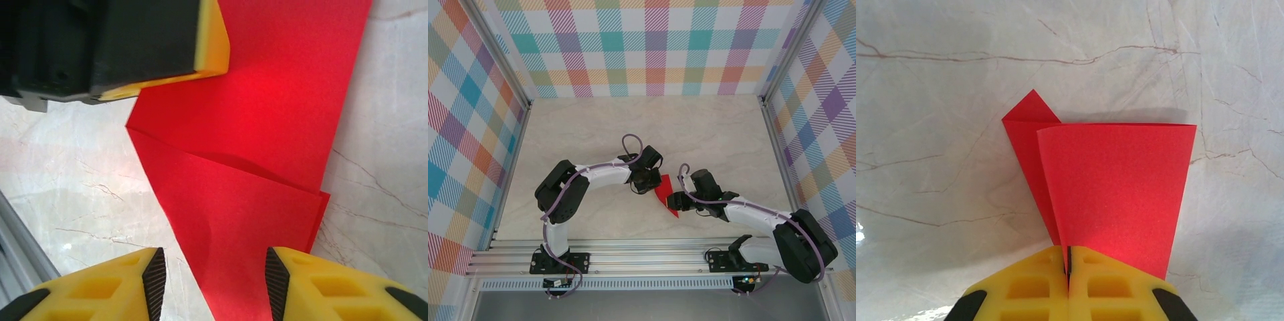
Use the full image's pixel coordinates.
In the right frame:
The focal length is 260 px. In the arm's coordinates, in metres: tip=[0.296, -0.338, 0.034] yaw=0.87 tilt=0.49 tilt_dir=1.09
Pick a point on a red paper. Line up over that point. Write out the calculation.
Red paper: at (1117, 181)
Where the gripper would land: (1051, 238)
Offset right in the image ≈ 0.029 m
Offset up in the image ≈ 0.020 m
Image right, in the arm's axes = (cos(yaw), sin(yaw)) = (cos(0.87), sin(0.87)) = (0.645, 0.764)
Image up, in the arm's axes = (-sin(yaw), cos(yaw)) = (-0.764, 0.645)
Move = offset right * image right + offset up * image up = 0.029 * (0.645, 0.764) + 0.020 * (-0.764, 0.645) = (0.003, 0.035) m
New position = tip + move = (0.296, -0.338) + (0.003, 0.035) = (0.299, -0.303) m
Distance to move = sqrt(0.003^2 + 0.035^2) = 0.035 m
Lined up before the move (within 0.02 m)? 0.035 >= 0.02, so no
